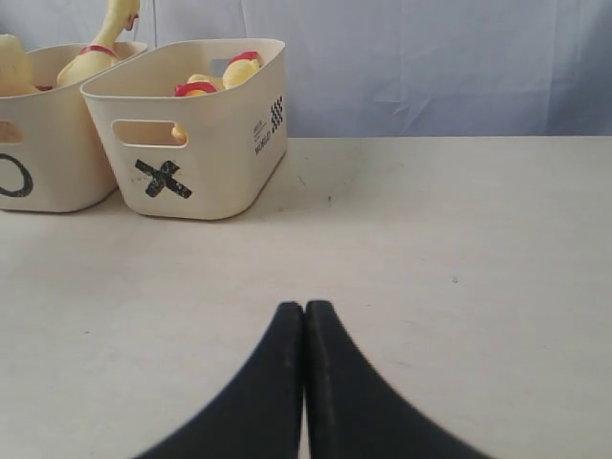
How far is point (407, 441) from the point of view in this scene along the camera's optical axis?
6.1 cm

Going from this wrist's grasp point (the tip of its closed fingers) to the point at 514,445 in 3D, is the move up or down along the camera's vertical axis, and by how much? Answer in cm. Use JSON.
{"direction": "down", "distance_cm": 10.5}

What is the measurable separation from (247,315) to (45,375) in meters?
0.15

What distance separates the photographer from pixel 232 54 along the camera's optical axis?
64.5cm

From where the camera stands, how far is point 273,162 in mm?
588

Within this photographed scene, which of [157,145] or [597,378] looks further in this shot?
[157,145]

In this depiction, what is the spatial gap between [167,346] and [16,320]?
143mm

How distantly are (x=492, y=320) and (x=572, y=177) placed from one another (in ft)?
0.86

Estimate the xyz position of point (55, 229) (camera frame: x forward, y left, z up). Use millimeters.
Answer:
(521, 273, -23)

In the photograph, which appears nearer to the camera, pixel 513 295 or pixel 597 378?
pixel 597 378

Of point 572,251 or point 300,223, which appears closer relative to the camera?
point 572,251

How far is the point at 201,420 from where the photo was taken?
69mm

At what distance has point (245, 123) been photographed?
0.47 metres

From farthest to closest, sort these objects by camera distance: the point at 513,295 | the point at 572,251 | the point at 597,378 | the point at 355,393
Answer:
the point at 572,251, the point at 513,295, the point at 597,378, the point at 355,393

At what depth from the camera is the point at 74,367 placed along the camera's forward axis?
0.35 metres

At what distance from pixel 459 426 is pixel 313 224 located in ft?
0.82

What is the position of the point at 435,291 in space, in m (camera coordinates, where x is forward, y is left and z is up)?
(0.390, -0.108, -0.067)

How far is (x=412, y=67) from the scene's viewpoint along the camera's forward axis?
28.79 inches

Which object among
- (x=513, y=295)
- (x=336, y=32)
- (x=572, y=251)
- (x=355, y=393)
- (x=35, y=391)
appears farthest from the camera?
(x=336, y=32)

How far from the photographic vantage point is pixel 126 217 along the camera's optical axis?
0.53 m

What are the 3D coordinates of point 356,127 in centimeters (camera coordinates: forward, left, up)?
(79.8, -8.7, 13.8)

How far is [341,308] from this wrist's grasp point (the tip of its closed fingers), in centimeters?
26.7

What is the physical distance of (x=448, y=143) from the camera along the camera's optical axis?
24.87 inches

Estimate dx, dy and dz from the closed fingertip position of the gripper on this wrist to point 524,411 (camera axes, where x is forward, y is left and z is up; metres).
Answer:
(0.173, -0.136, -0.093)

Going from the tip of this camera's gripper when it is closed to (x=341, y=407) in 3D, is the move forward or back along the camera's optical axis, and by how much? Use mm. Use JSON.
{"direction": "back", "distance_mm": 49}

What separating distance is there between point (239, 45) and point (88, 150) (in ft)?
0.80

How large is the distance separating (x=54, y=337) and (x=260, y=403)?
36.9 cm
